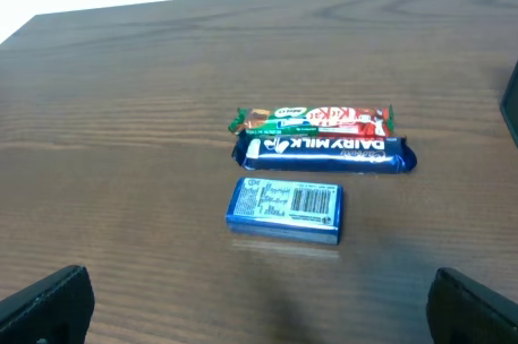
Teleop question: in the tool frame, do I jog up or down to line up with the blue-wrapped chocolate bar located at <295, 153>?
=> The gripper should go down.
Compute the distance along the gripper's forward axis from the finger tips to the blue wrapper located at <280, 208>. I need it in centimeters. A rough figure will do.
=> The blue wrapper located at <280, 208>: 14 centimeters.
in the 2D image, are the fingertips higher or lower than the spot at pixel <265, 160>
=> In the 2D image, the fingertips appear lower than the spot at pixel <265, 160>.
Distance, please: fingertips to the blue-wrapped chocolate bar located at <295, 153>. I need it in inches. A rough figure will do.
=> About 8 inches.
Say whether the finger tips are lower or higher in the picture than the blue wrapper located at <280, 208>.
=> In the picture, the finger tips appear lower than the blue wrapper located at <280, 208>.
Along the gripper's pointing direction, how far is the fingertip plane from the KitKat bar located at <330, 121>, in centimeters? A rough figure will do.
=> I'd say 22 centimeters.
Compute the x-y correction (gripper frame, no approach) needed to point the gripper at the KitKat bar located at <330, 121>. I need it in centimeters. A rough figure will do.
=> The in-plane displacement from the gripper axis to the KitKat bar located at <330, 121> amounts to 6 centimeters right and 4 centimeters down.
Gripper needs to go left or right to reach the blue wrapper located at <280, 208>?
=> Right, I think.
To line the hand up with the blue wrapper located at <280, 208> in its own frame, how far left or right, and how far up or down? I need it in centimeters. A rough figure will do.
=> The gripper should go 2 centimeters right and 7 centimeters down.
